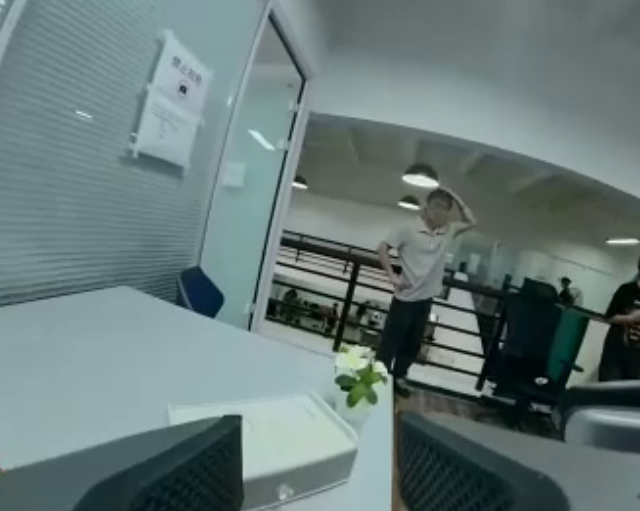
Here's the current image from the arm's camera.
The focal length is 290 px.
Query: How far does the camera sit from pixel column 273, row 143?
Result: 2.24 m.
Query: What's the camera's distance to the box at pixel column 271, row 445?
Result: 0.34 m.
Query: Which object has the greater depth, pixel column 519, row 357 or pixel column 251, row 449?
Result: Pixel column 519, row 357.
